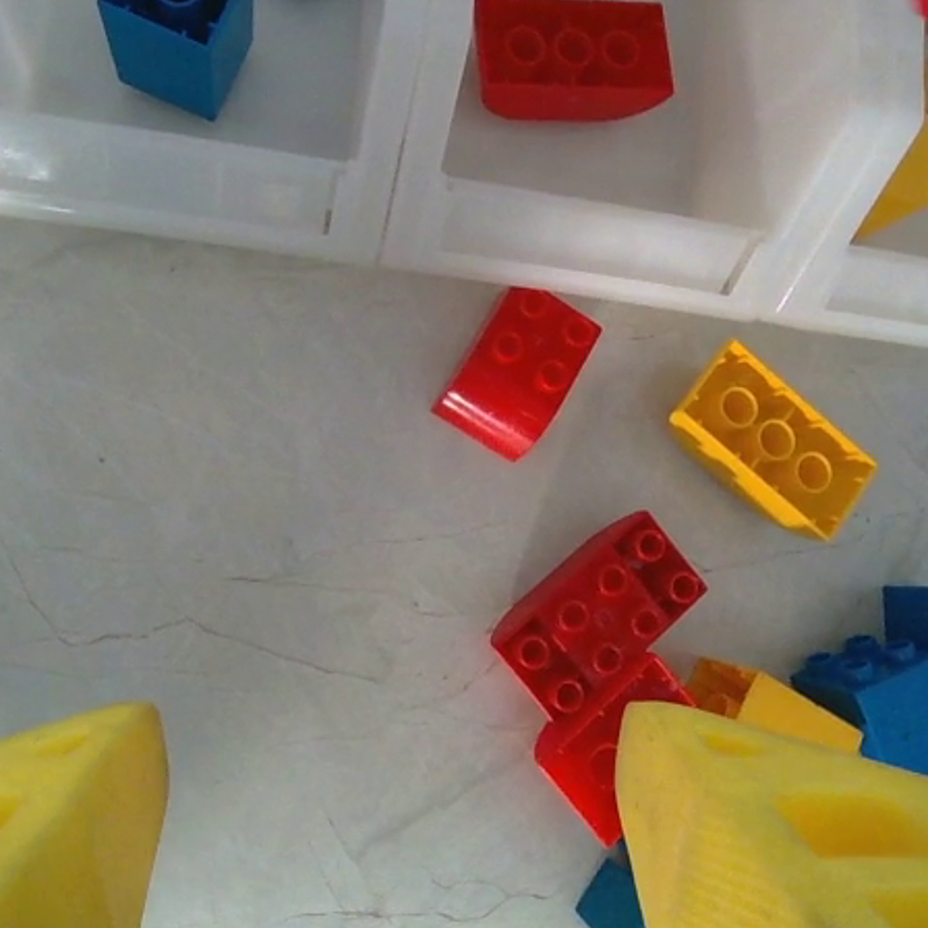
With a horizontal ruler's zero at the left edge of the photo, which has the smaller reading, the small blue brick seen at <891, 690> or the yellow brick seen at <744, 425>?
the yellow brick

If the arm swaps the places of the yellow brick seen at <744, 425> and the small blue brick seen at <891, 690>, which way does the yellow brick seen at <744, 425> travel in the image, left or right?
right

